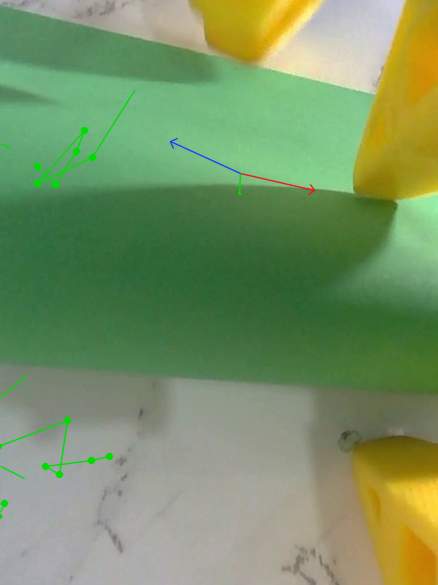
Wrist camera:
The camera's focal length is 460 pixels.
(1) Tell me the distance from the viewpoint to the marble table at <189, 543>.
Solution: 7.5 cm
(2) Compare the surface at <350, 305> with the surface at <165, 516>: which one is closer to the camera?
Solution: the surface at <165, 516>
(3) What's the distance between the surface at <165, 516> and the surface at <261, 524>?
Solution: 1.7 cm
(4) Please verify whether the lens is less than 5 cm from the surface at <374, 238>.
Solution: no
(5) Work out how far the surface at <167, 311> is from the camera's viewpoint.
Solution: 8.9 cm
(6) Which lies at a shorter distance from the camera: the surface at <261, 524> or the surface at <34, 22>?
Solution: the surface at <261, 524>
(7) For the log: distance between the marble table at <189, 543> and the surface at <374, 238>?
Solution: 7.6 cm
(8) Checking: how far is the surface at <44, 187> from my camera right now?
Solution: 9.5 cm
